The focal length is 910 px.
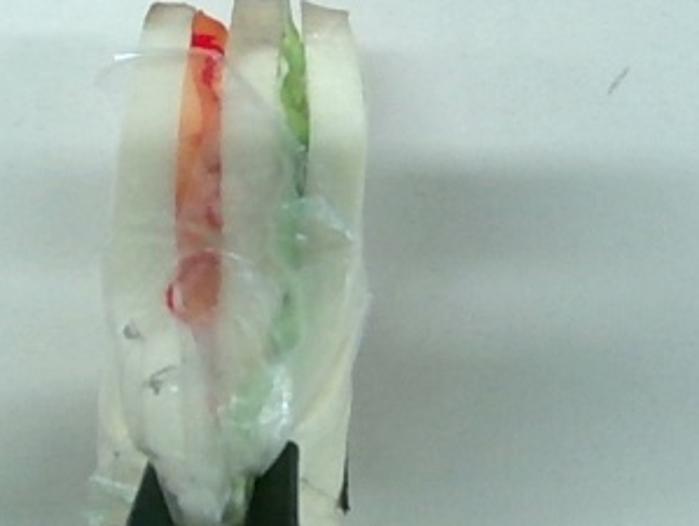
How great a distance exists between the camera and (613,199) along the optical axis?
28.8 centimetres

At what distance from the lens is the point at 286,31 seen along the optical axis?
0.167 meters

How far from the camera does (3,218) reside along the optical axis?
0.851 feet

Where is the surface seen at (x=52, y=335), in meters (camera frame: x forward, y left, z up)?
(0.269, 0.089, -0.022)

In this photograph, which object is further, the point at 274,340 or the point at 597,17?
the point at 597,17

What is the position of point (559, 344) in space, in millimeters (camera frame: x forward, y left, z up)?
(297, -67, -26)

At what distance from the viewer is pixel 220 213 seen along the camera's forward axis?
0.491ft

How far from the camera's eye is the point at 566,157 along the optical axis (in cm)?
28.3

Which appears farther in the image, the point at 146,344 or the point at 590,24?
the point at 590,24

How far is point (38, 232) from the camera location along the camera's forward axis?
26.2 centimetres

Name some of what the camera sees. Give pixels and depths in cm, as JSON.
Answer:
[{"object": "tray", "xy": [665, 213], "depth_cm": 29.2}, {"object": "sandwich", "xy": [232, 246], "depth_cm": 14.8}]

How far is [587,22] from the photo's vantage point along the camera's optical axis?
274mm

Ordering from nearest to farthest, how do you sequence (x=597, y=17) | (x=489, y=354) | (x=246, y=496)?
1. (x=246, y=496)
2. (x=597, y=17)
3. (x=489, y=354)

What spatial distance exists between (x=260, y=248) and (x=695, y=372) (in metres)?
0.206

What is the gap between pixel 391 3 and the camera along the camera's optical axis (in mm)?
263

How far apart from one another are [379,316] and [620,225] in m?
0.081

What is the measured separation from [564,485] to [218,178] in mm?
202

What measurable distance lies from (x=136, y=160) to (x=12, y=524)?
0.572 ft
